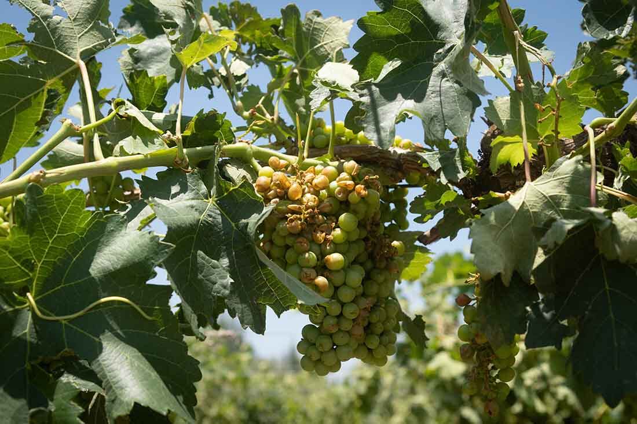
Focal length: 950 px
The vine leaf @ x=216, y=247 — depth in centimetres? 85.9 cm
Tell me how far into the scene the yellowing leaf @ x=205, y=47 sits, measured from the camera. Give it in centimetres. 94.1 cm
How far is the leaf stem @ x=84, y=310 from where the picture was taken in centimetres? 80.9 cm
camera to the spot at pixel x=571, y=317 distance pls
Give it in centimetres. 79.4 cm
